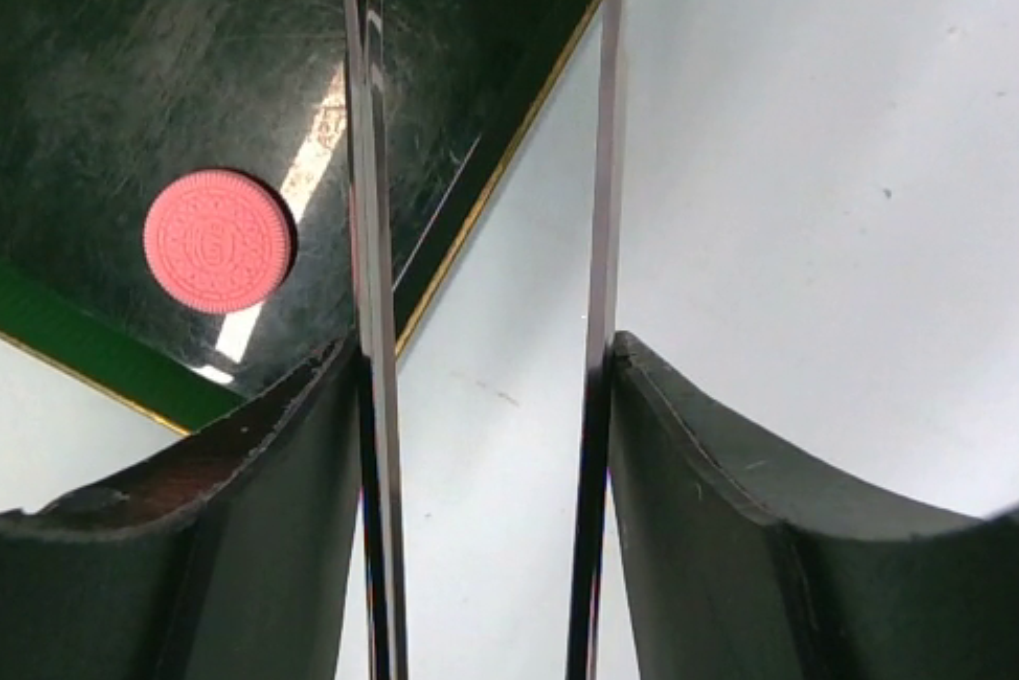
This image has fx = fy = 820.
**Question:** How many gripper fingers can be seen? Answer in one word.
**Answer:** Two

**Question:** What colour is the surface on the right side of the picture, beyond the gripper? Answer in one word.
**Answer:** White

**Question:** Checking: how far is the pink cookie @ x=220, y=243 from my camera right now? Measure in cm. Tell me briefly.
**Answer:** Roughly 25 cm from the viewpoint.

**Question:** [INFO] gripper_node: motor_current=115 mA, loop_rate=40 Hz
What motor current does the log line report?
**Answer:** The log line reports a motor current of 115 mA.

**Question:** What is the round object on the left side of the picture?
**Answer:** A pink sandwich cookie

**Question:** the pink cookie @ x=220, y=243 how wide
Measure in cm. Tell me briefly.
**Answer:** Looks like 4 cm.

